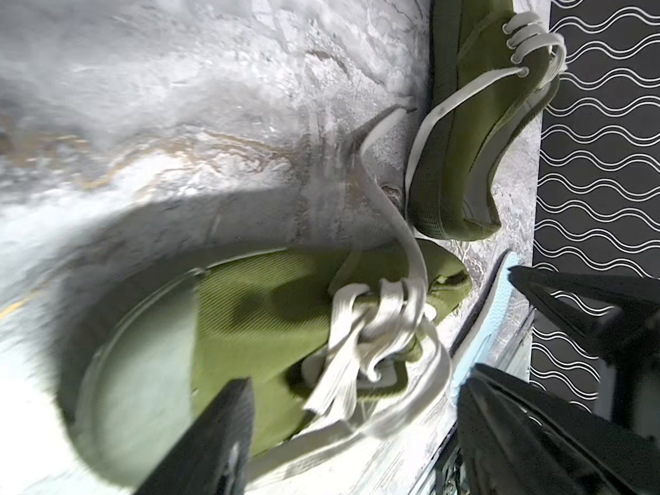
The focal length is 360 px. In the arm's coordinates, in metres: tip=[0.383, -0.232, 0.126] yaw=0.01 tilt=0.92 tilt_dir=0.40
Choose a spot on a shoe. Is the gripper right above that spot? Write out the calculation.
Shoe: pixel (252, 317)
Spot straight below the gripper: (198, 305)
Offset right in the picture ≈ 0.019 m
Offset up in the picture ≈ -0.009 m
Picture right, in the arm's axes = (cos(yaw), sin(yaw)) = (cos(0.01), sin(0.01)) = (1.000, 0.010)
Picture up, in the arm's axes = (-sin(yaw), cos(yaw)) = (-0.010, 1.000)
Move = offset right × picture right + offset up × picture up = 0.019 × (1.000, 0.010) + (-0.009) × (-0.010, 1.000) = (0.019, -0.009) m
Goal = tip + move = (0.383, -0.232) + (0.019, -0.009) = (0.402, -0.241) m
Length of the move = √(0.019² + (-0.009)²) = 0.021 m
Lined up (within 0.02 m)? 0.021 ≥ 0.02, so no
